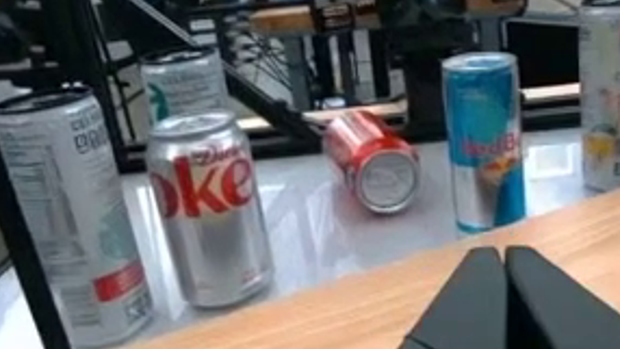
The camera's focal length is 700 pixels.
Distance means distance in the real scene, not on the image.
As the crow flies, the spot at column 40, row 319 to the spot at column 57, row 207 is 89 millimetres.
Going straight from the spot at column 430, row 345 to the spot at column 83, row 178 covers 394 millimetres.
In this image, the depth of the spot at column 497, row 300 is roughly 81 millimetres.
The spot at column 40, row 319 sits 373 millimetres from the camera.
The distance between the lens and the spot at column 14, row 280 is 591 millimetres.
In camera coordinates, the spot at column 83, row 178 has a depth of 438 millimetres.
